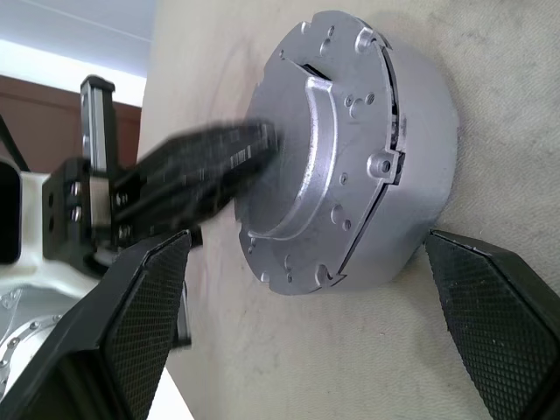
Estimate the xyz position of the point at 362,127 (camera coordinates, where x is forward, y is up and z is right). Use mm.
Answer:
(91, 22, 23)

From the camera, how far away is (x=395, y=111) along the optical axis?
86 mm

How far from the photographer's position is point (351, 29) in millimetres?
98

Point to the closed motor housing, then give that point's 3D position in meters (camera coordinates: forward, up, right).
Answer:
(349, 149), at (0.095, 0.017, 0.020)

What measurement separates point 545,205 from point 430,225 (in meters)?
0.027

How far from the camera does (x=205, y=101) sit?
28.5 centimetres

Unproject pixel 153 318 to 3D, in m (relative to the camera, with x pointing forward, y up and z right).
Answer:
(0.072, -0.023, -0.026)

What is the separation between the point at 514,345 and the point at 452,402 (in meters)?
0.037

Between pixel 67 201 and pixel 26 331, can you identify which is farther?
pixel 26 331

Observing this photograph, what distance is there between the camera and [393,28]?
4.81 inches

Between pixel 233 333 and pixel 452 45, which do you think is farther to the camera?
pixel 233 333

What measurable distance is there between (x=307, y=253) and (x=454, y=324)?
4.4 cm

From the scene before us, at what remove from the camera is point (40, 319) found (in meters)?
0.191

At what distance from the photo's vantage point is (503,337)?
67 millimetres

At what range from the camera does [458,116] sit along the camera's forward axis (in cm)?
9.7

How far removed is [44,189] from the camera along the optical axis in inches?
5.43

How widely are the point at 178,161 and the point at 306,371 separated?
0.102 m

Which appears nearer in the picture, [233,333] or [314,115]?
[314,115]
